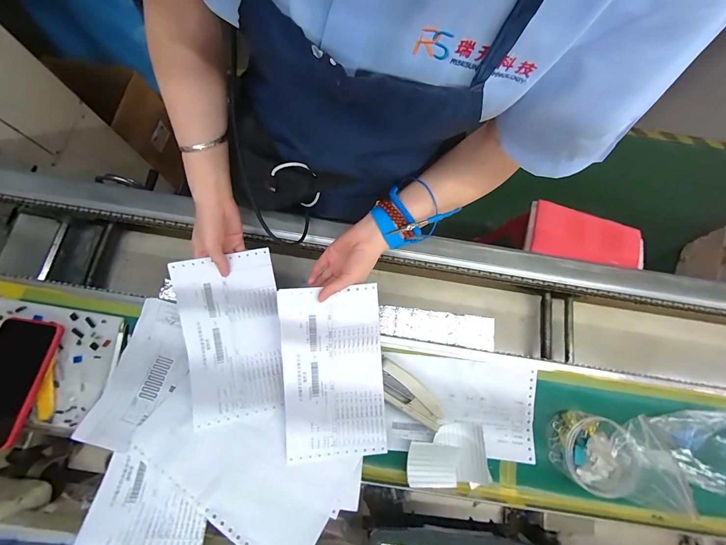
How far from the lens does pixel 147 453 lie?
1.306 ft

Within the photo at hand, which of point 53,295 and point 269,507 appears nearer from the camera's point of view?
point 269,507

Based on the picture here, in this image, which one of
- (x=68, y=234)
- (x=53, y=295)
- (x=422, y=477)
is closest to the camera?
(x=422, y=477)

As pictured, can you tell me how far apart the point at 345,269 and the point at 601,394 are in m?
0.501

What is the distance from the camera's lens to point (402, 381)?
1.493ft

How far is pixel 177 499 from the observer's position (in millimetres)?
390

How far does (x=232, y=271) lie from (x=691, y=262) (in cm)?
179.1

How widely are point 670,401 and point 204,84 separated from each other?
0.805 meters

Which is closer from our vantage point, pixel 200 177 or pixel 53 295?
pixel 200 177

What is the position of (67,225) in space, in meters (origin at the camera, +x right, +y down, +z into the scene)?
(-0.569, -0.091, 0.592)

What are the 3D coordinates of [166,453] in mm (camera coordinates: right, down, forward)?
(-257, 236, 402)

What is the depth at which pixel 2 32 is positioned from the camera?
72.6 cm

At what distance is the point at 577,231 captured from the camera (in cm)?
89.9

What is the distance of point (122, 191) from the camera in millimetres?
561

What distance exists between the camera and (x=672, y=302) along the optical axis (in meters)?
0.537

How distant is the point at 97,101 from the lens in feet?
3.242

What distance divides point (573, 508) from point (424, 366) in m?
0.300

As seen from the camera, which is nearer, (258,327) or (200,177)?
(200,177)

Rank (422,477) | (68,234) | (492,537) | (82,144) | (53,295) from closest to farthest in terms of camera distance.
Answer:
1. (492,537)
2. (422,477)
3. (53,295)
4. (68,234)
5. (82,144)

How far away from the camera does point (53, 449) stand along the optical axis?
1.714ft

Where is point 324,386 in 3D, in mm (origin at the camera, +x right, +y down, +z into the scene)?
(-55, 162, 437)

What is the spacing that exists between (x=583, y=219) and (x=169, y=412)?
1.100 metres

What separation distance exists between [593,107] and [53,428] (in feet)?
2.368
